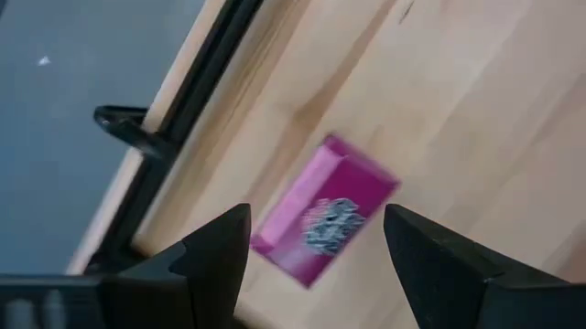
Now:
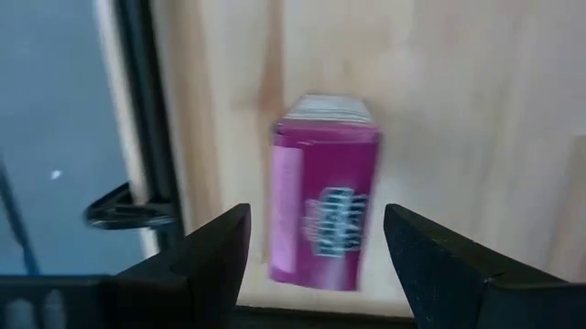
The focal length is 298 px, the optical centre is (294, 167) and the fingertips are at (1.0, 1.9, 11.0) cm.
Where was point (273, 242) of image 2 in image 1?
[274, 214]
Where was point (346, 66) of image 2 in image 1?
[378, 130]
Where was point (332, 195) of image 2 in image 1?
[341, 205]
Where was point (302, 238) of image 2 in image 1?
[298, 225]
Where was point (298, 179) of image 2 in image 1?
[324, 179]
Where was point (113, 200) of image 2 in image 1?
[127, 114]
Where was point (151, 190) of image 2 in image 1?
[164, 126]
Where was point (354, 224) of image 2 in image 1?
[343, 234]
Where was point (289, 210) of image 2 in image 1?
[304, 198]
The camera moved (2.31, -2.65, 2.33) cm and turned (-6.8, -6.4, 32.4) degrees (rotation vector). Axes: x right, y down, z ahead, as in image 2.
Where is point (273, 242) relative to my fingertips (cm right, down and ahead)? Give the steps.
Same point in image 1: (274, 214)
Lens distortion: small
Without the rotation = (274, 214) rotated by (6.8, 6.4, -32.4) degrees = (324, 174)
Disparity in y = 174 - 242 = -68 px
Pixels from centre = 174 - 167 = 7 px
Depth = (focal length * move down - pixels from centre * move ahead) / disparity = (298 * (-2.65) - 7 * 2.33) / (-68) = (-789.7 - 16.31) / (-68) = -806.01 / (-68) = 11.9 cm
Right of the camera = (x - centre x) * depth / focal length = (273 - 294) * 11.9 / 298 = -0.8 cm
Down from the camera = (y - centre y) * depth / focal length = (242 - 167) * 11.9 / 298 = 3.0 cm
From the fingertips = (right, down, depth) - fingertips = (-0.8, 3.0, 11.9) - (1.0, 1.9, 11.0) = (-1.8, 1.1, 0.9) cm
Between the fingers? maybe
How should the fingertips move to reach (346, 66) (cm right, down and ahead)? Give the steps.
Same point in image 1: (378, 130)
Lens distortion: small
Without the rotation = (378, 130) rotated by (6.8, 6.4, -32.4) degrees = (371, 41)
Disparity in x = 371 - 346 = 25 px
Pixels from centre = 371 - 294 = 77 px
Depth = (focal length * move right - pixels from centre * move ahead) / disparity = (298 * 2.31 - 77 * 2.33) / 25 = (688.38 - 179.41) / 25 = 508.97 / 25 = 20.4 cm
Right of the camera = (x - centre x) * depth / focal length = (346 - 294) * 20.4 / 298 = 3.6 cm
Down from the camera = (y - centre y) * depth / focal length = (66 - 167) * 20.4 / 298 = -6.9 cm
From the fingertips = (right, down, depth) - fingertips = (3.6, -6.9, 20.4) - (1.0, 1.9, 11.0) = (2.6, -8.8, 9.4) cm
Between the fingers? no
